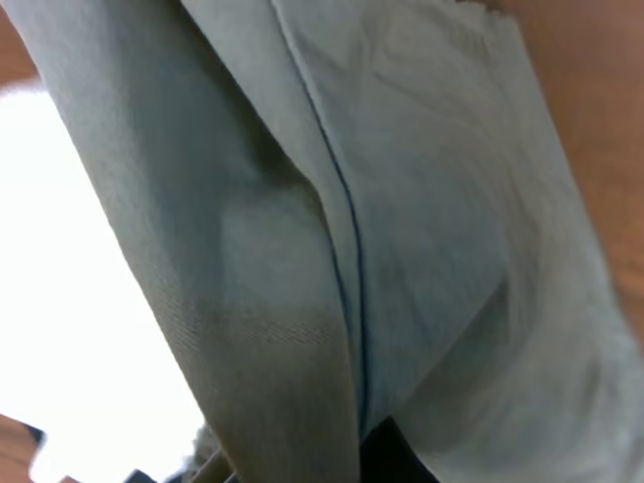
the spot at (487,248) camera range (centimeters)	35.3
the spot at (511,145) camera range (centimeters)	35.0
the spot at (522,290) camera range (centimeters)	33.6
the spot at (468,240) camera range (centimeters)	34.9
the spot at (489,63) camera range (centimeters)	33.3
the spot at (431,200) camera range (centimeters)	33.9
